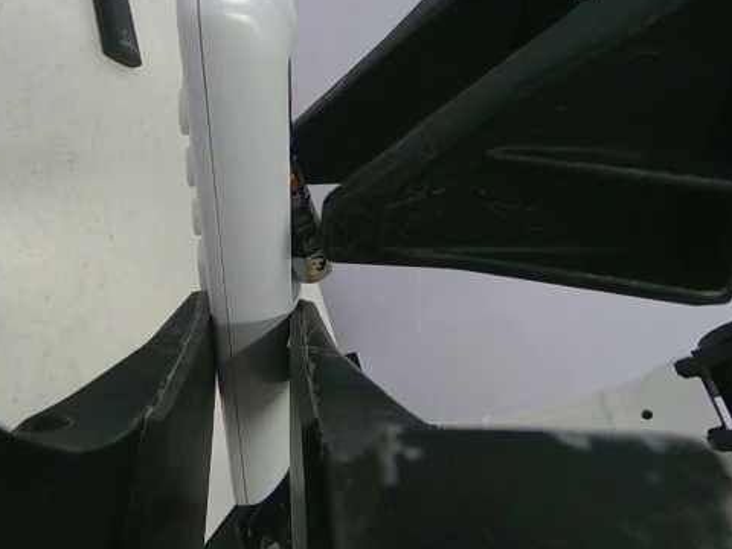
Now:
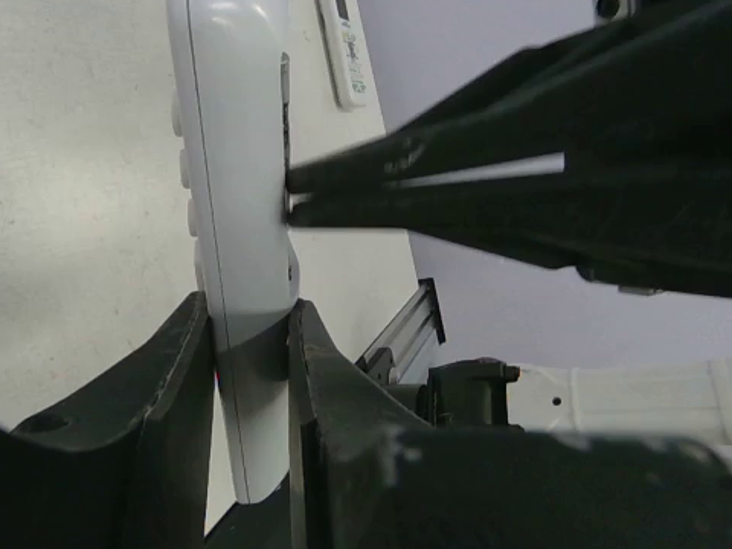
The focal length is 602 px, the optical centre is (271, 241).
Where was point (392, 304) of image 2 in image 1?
hidden
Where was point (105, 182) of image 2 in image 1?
[1, 266]
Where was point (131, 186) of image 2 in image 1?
[30, 270]
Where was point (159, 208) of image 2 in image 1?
[60, 291]
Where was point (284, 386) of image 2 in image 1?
on the gripper
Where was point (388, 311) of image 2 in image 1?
hidden
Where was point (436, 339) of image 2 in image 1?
hidden
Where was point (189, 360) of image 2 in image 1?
on the gripper
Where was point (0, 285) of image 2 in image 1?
out of view
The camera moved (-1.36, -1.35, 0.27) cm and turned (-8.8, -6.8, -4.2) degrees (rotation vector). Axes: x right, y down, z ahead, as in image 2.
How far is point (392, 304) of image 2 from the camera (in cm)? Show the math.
In image 1: hidden, so can't triangulate
Depth ~ 69.3 cm
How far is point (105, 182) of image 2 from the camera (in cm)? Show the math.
In image 1: (1, 266)
Lens distortion: small
Corrected for the turn = (1, 266) rotated by (8.8, 6.8, 4.2) degrees = (83, 158)
Disparity in y = 158 - 182 = -24 px
Pixels from centre = 158 - 241 = -83 px
Depth = (focal length * move down - pixels from centre * move ahead) / disparity = (602 * (-1.35) - (-83) * 0.27) / (-24) = (-812.7 - (-22.41)) / (-24) = -790.29 / (-24) = 32.9 cm
